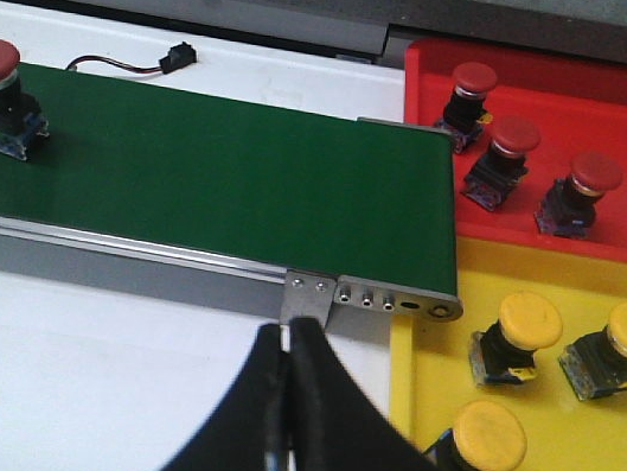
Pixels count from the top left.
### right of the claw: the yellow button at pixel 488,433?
Yes

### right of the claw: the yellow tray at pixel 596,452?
Yes

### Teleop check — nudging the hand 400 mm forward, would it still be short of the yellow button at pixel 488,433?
No

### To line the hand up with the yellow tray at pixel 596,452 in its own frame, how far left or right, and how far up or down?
Right by 0.198 m; down by 0.211 m

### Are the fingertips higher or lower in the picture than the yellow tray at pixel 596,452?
Higher

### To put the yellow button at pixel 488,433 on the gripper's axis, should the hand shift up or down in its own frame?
Down

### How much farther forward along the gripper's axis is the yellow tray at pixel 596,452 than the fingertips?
About 0.204 m

